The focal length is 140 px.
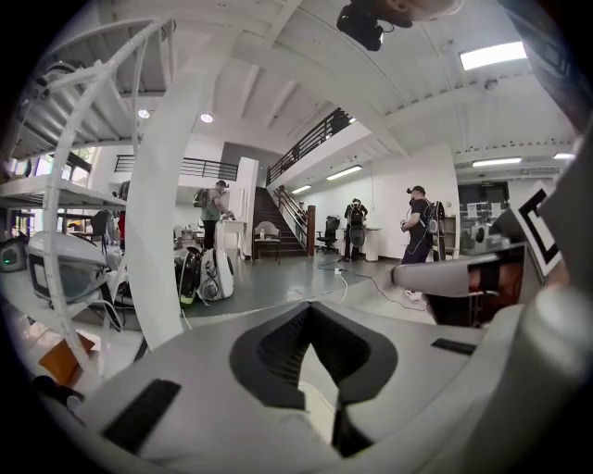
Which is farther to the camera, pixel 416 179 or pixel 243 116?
pixel 243 116

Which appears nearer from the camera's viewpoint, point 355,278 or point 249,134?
point 355,278

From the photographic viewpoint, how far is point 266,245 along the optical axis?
2.750 metres

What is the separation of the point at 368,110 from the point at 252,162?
228.2 centimetres

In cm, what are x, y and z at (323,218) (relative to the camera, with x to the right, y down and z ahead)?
(62.0, -52.1, 449.0)

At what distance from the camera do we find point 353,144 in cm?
229.2

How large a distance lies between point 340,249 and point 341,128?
9.782ft

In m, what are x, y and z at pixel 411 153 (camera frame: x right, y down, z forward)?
(2.252, -1.706, 2.263)

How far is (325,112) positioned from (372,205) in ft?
12.772

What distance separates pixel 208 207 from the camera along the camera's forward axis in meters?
2.206

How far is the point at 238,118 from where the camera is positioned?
4.555 metres

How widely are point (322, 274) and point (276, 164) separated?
5068mm

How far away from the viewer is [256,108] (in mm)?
4162

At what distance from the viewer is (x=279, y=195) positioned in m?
4.713

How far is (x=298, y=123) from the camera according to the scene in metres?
5.047

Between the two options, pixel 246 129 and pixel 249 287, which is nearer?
pixel 249 287

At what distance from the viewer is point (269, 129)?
17.791ft

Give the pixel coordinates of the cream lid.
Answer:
(315, 400)
